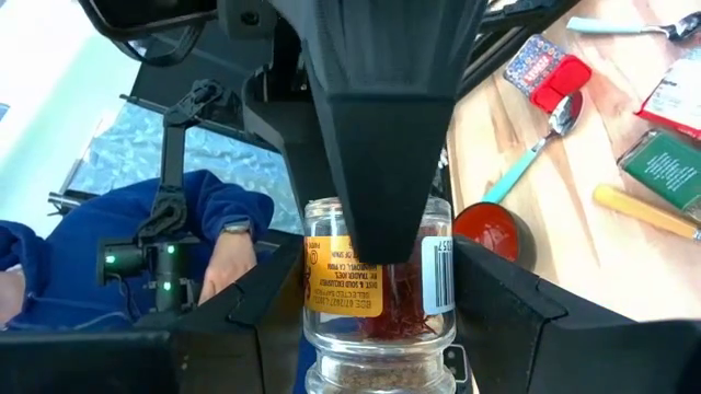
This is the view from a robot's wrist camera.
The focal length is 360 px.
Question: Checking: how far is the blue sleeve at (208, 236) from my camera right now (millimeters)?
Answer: ~639 millimeters

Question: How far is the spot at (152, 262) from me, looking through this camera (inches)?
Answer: ~22.4 inches

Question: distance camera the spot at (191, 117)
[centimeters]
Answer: ~63.4 centimeters

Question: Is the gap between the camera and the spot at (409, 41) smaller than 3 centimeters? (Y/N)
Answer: N

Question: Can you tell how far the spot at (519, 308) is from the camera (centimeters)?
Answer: ~6.5 centimeters

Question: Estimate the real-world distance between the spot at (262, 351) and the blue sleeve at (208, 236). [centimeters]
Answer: ~62.5 centimeters

